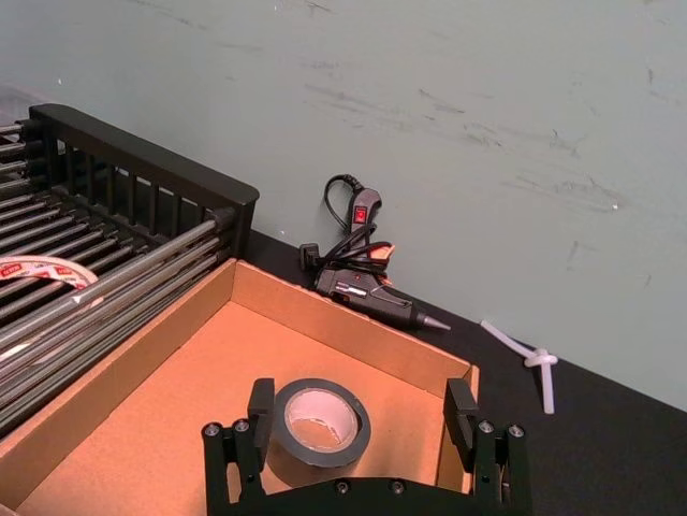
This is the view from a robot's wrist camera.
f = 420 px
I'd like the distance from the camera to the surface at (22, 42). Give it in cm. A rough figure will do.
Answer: Close to 45 centimetres.
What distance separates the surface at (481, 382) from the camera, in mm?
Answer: Close to 346 millimetres.
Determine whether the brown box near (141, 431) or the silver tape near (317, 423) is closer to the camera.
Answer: Should be the brown box.
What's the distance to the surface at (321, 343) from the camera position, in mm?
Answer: Around 334 millimetres.
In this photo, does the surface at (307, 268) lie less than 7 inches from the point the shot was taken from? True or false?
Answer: false
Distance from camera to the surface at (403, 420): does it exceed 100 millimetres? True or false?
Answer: true
